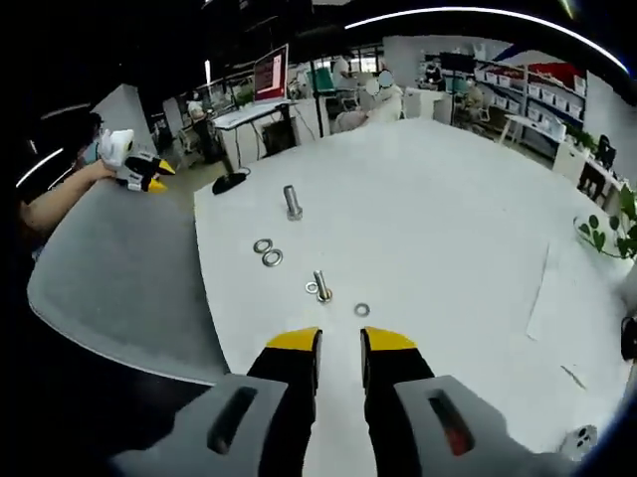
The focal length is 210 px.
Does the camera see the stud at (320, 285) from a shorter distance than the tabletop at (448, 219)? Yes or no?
Yes.
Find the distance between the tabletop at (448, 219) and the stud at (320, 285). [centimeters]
Approximately 26.8 centimeters.
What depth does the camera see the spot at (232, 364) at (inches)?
Approximately 8.0 inches.
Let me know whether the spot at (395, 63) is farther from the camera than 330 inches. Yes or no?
No.
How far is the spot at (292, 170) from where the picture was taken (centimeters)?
Approximately 57.7 centimeters.
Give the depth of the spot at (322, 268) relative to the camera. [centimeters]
Approximately 30.4 centimeters.
